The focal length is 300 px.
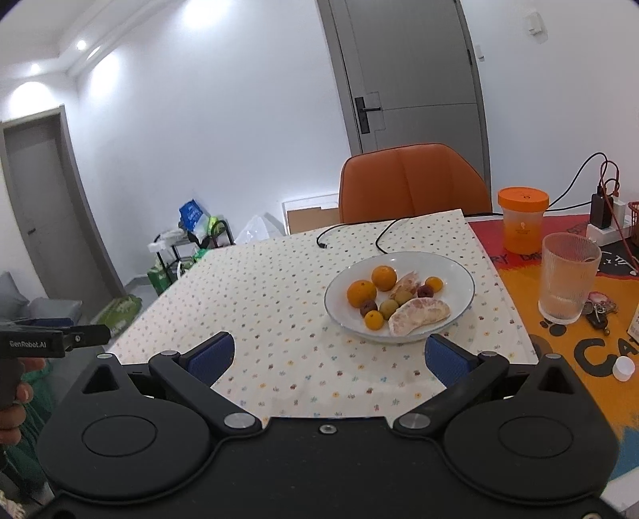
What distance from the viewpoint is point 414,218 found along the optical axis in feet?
2.310

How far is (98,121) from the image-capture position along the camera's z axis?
1.878 meters

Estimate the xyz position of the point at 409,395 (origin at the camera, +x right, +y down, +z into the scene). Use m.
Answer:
(0.085, 0.136, 0.284)

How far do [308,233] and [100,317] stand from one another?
2595 millimetres

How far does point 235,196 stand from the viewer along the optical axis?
2061 mm

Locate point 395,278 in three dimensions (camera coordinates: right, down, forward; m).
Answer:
(0.102, 0.022, 0.445)

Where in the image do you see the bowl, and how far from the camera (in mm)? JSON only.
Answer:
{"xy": [459, 298], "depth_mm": 373}

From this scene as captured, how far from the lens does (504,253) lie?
19.22 inches

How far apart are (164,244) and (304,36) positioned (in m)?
1.789

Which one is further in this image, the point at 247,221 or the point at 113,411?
the point at 247,221

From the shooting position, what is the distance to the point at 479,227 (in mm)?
607

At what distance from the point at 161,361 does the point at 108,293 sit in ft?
10.575

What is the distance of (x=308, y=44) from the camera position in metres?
1.493

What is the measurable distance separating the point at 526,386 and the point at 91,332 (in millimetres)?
299

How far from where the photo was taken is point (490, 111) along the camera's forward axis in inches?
55.80

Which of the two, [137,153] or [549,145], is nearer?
[549,145]

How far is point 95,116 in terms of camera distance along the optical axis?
1855 mm

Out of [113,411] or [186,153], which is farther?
[186,153]
